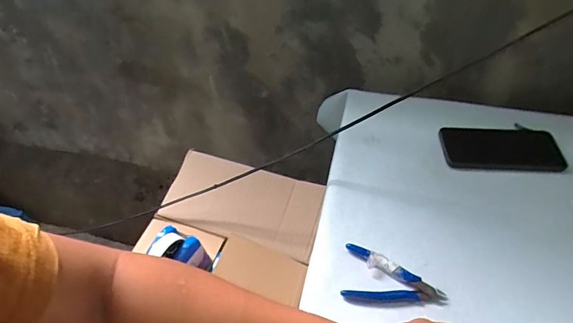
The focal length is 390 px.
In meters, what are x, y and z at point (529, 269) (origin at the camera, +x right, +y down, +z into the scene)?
(0.296, 0.132, 0.484)

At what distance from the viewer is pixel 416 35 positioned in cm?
73.8

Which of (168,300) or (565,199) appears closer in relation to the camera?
(168,300)

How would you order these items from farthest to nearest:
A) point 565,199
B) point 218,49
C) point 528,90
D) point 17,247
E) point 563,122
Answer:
1. point 218,49
2. point 528,90
3. point 563,122
4. point 565,199
5. point 17,247

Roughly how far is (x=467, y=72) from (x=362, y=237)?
1.376 feet

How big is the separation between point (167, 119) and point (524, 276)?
948 mm

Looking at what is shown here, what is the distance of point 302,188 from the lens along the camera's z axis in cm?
69.6

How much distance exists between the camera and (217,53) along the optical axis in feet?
2.92

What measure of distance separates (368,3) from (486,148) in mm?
335

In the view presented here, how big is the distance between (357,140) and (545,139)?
0.29 m

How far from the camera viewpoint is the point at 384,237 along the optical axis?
0.53 metres

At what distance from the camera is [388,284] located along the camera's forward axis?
0.48 metres

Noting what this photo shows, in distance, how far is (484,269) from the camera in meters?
0.49

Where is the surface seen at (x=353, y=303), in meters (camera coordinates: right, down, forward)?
(0.079, 0.170, 0.467)

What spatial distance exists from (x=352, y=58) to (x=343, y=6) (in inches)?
4.58

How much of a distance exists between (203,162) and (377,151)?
33.0 cm

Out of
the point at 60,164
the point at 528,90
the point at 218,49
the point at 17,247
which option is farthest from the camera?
the point at 60,164

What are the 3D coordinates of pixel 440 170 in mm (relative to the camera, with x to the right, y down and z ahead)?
(235, 13, 604)

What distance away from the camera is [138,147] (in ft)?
4.02

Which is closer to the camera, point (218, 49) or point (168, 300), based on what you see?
point (168, 300)

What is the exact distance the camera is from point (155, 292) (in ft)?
0.91

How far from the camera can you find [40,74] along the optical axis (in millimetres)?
1100

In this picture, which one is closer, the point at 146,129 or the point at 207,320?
the point at 207,320
